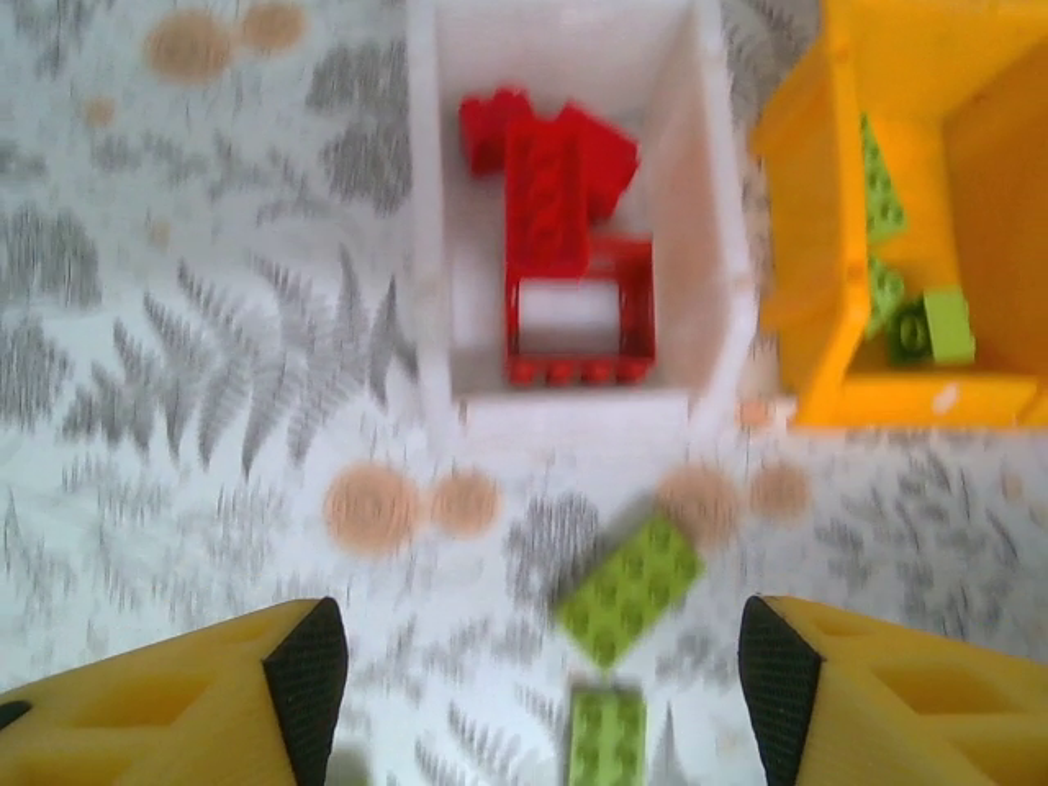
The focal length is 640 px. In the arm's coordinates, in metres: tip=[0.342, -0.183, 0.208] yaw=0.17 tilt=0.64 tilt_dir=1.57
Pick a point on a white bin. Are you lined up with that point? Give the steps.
White bin: pixel (642, 61)
Spot straight below the gripper: (486, 549)
Gap right in the picture ≈ 0.066 m
Gap up in the picture ≈ 0.206 m
Picture right, in the arm's axes = (cos(yaw), sin(yaw)) = (cos(0.17), sin(0.17)) = (0.986, 0.169)
Picture up, in the arm's axes = (-sin(yaw), cos(yaw)) = (-0.169, 0.986)
Move = gap right × picture right + gap up × picture up = 0.066 × (0.986, 0.169) + 0.206 × (-0.169, 0.986) = (0.030, 0.214) m
New position = tip + move = (0.342, -0.183) + (0.030, 0.214) = (0.372, 0.031) m
Distance to move = √(0.030² + 0.214²) = 0.216 m
Lined up (within 0.02 m)? 0.216 ≥ 0.02, so no
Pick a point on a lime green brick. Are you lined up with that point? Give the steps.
Lime green brick: pixel (944, 303)
Spot straight below the gripper: (486, 549)
Gap right in the picture ≈ 0.205 m
Gap up in the picture ≈ 0.105 m
Picture right, in the arm's axes = (cos(yaw), sin(yaw)) = (cos(0.17), sin(0.17)) = (0.986, 0.169)
Picture up, in the arm's axes = (-sin(yaw), cos(yaw)) = (-0.169, 0.986)
Move = gap right × picture right + gap up × picture up = 0.205 × (0.986, 0.169) + 0.105 × (-0.169, 0.986) = (0.184, 0.138) m
New position = tip + move = (0.342, -0.183) + (0.184, 0.138) = (0.526, -0.045) m
Distance to move = √(0.184² + 0.138²) = 0.230 m
Lined up (within 0.02 m)? 0.230 ≥ 0.02, so no
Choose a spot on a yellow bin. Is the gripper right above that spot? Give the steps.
Yellow bin: pixel (947, 74)
Spot straight below the gripper: (486, 549)
Gap right in the picture ≈ 0.214 m
Gap up in the picture ≈ 0.215 m
Picture right, in the arm's axes = (cos(yaw), sin(yaw)) = (cos(0.17), sin(0.17)) = (0.986, 0.169)
Picture up, in the arm's axes = (-sin(yaw), cos(yaw)) = (-0.169, 0.986)
Move = gap right × picture right + gap up × picture up = 0.214 × (0.986, 0.169) + 0.215 × (-0.169, 0.986) = (0.175, 0.248) m
New position = tip + move = (0.342, -0.183) + (0.175, 0.248) = (0.517, 0.065) m
Distance to move = √(0.175² + 0.248²) = 0.304 m
Lined up (within 0.02 m)? 0.304 ≥ 0.02, so no
